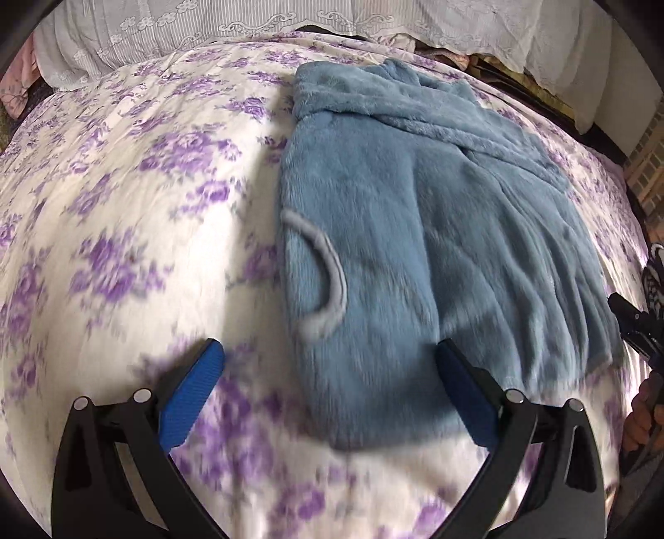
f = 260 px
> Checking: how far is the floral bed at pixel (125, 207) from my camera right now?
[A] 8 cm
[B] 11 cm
[B]
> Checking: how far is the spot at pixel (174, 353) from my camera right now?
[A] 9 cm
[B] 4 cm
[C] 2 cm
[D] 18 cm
[A]
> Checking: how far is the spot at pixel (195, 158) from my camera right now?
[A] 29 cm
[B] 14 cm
[B]
